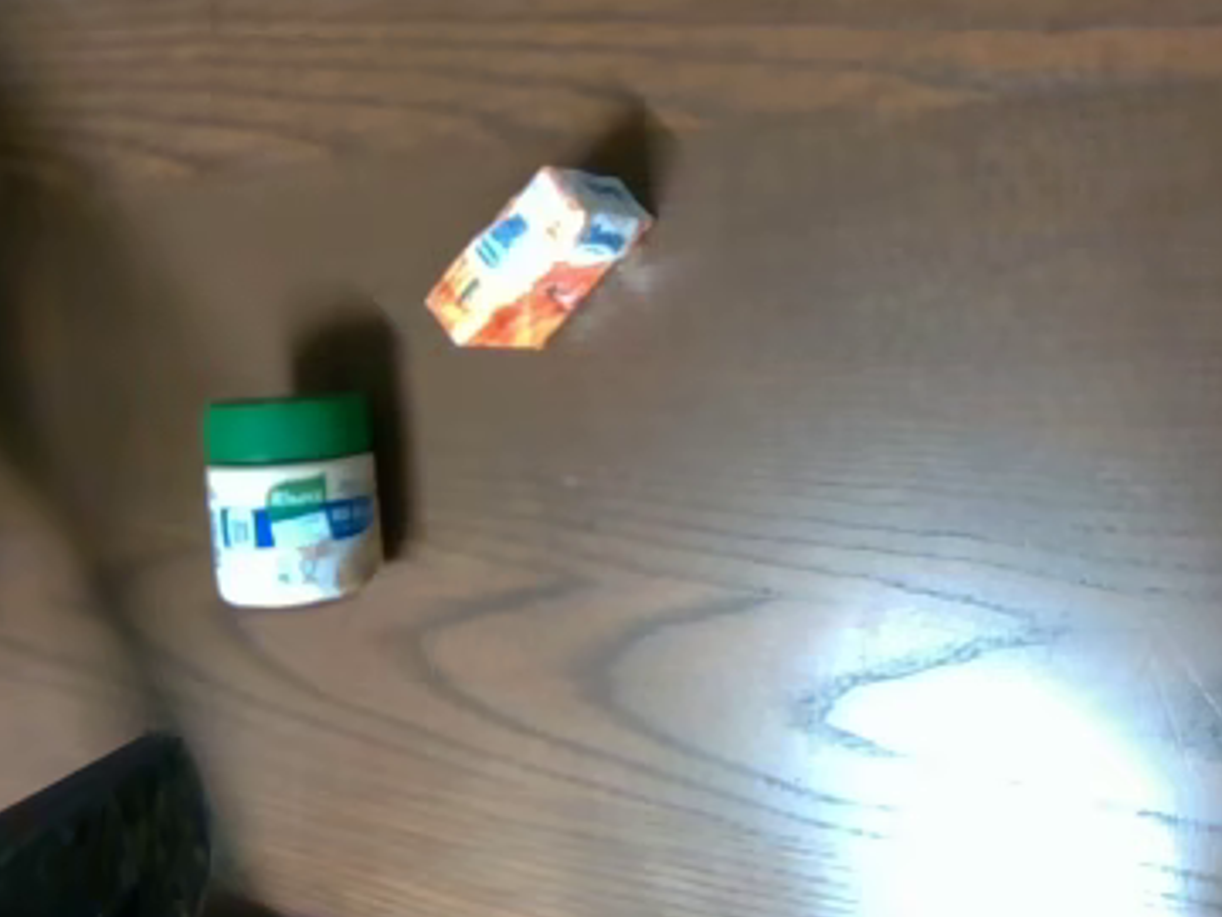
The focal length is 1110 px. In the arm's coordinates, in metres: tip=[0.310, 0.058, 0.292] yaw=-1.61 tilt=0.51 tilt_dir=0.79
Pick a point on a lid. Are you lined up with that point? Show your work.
Lid: at (259, 429)
Going straight down, the gripper lands at: (1090, 448)
Gap right in the picture ≈ -0.314 m
Gap up in the picture ≈ -0.001 m
Picture right, in the arm's axes = (cos(yaw), sin(yaw)) = (cos(-1.61), sin(-1.61)) = (-0.039, -0.999)
Picture up, in the arm's axes = (-sin(yaw), cos(yaw)) = (0.999, -0.039)
Move = gap right · picture right + gap up · picture up = -0.314 · (-0.039, -0.999) + (-0.001) · (0.999, -0.039) = (0.011, 0.314) m
New position = tip + move = (0.310, 0.058) + (0.011, 0.314) = (0.321, 0.372) m
Distance to move = √(0.011² + 0.314²) = 0.314 m
Lined up (within 0.02 m)? 0.314 ≥ 0.02, so no
